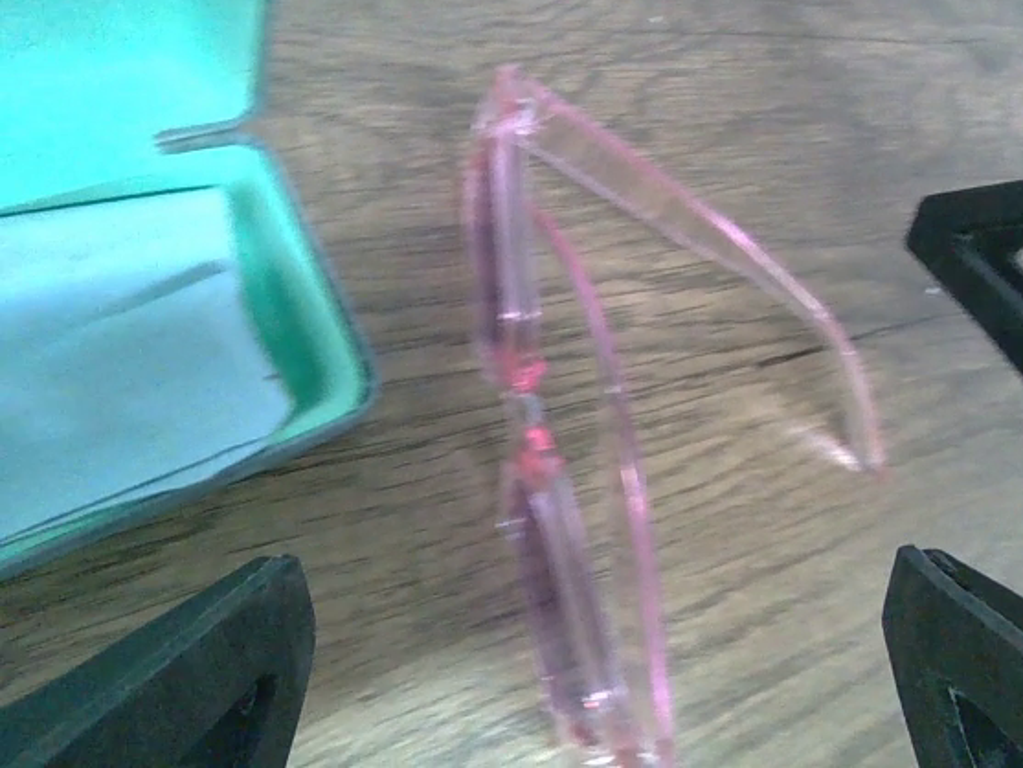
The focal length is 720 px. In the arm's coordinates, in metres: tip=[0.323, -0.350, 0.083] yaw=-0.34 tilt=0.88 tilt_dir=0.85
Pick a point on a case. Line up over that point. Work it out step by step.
Case: at (112, 19)
Spot straight below the gripper: (466, 600)
Gap right in the image ≈ -0.076 m
Gap up in the image ≈ 0.090 m
Image right, in the arm's axes = (cos(yaw), sin(yaw)) = (cos(-0.34), sin(-0.34)) = (0.943, -0.333)
Image up, in the arm's axes = (-sin(yaw), cos(yaw)) = (0.333, 0.943)
Move = gap right · image right + gap up · image up = -0.076 · (0.943, -0.333) + 0.090 · (0.333, 0.943) = (-0.042, 0.110) m
New position = tip + move = (0.323, -0.350) + (-0.042, 0.110) = (0.281, -0.240) m
Distance to move = √((-0.042)² + 0.110²) = 0.118 m
Lined up before moving (within 0.02 m)? 0.118 ≥ 0.02, so no
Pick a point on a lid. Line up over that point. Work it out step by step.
Lid: at (157, 56)
Spot straight below the gripper: (466, 600)
Gap right in the image ≈ -0.072 m
Gap up in the image ≈ 0.093 m
Image right, in the arm's axes = (cos(yaw), sin(yaw)) = (cos(-0.34), sin(-0.34)) = (0.943, -0.333)
Image up, in the arm's axes = (-sin(yaw), cos(yaw)) = (0.333, 0.943)
Move = gap right · image right + gap up · image up = -0.072 · (0.943, -0.333) + 0.093 · (0.333, 0.943) = (-0.037, 0.112) m
New position = tip + move = (0.323, -0.350) + (-0.037, 0.112) = (0.286, -0.238) m
Distance to move = √((-0.037)² + 0.112²) = 0.118 m
Lined up before moving (within 0.02 m)? 0.118 ≥ 0.02, so no
